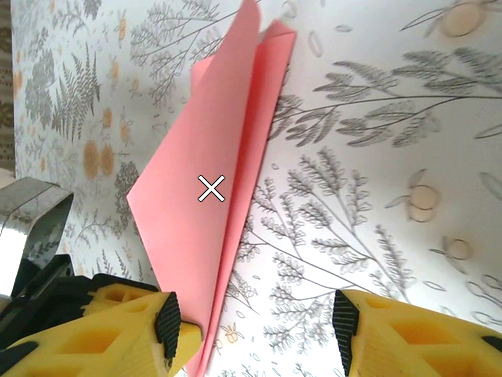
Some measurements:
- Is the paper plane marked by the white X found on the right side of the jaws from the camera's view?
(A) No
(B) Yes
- A
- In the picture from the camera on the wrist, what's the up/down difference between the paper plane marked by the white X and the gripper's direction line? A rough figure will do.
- 9 mm up
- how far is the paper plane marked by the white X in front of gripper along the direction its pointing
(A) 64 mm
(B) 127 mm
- A
